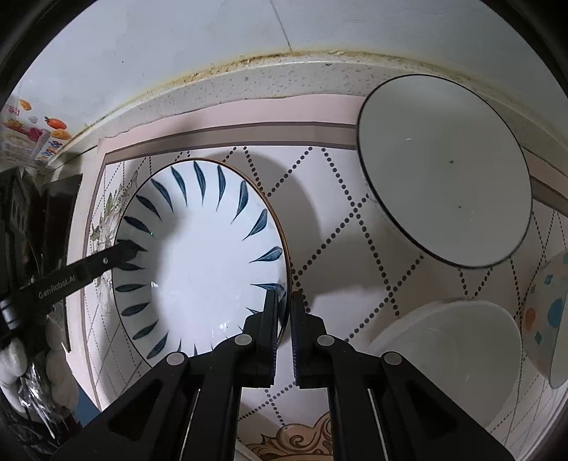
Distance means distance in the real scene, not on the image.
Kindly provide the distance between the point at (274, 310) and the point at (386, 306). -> Approximately 7.6 cm
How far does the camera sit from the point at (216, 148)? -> Approximately 18.2 cm
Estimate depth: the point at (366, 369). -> Approximately 6.8 cm
